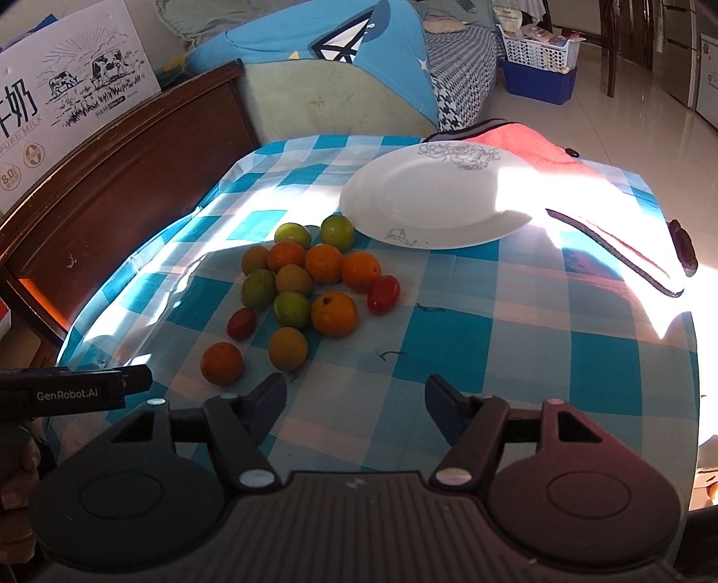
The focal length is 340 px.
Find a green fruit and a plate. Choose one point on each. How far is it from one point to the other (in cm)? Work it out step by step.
Green fruit: at (258, 288), depth ≈ 25.3 cm
Plate: at (435, 195), depth ≈ 31.1 cm
Difference in the image plane ≈ 18.1 cm
Depth difference = 31.1 - 25.3 = 5.8 cm
Straight-line distance = sqrt(difference in the image plane^2 + depth difference^2) = sqrt(18.1^2 + 5.8^2) = 19.0 cm
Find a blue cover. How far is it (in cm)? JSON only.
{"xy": [380, 37], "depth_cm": 33.9}
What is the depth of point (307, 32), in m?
0.357
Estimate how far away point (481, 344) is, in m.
0.201
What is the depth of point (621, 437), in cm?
13.8
